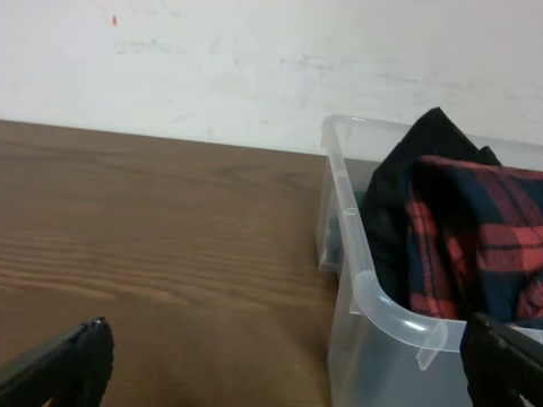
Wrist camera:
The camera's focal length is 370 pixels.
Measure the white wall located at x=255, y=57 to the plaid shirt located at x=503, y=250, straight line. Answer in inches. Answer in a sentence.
In the real scene, the white wall located at x=255, y=57 and the plaid shirt located at x=503, y=250 are separated by 17.6 inches, point to point.
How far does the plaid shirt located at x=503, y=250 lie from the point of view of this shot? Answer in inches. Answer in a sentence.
In camera coordinates, the plaid shirt located at x=503, y=250 has a depth of 7.8 inches.
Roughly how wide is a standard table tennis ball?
40 mm across
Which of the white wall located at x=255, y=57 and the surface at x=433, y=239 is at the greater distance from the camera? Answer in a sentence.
Comparing the surface at x=433, y=239 and the white wall located at x=255, y=57, the more distant object is the white wall located at x=255, y=57.
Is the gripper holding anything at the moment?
No, nothing between its fingers
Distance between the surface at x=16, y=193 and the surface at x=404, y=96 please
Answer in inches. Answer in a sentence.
The actual distance between the surface at x=16, y=193 and the surface at x=404, y=96 is close to 21.5 inches.
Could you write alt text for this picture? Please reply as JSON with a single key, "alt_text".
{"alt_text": "A clear plastic bin with folded fabric inside sits on a brown wooden surface, with two dark gripper fingers at the lower edge of the view."}
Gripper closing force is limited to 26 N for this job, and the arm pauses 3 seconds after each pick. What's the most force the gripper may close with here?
The gripper's closing force is limited to 26 N.
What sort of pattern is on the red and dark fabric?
Plaid
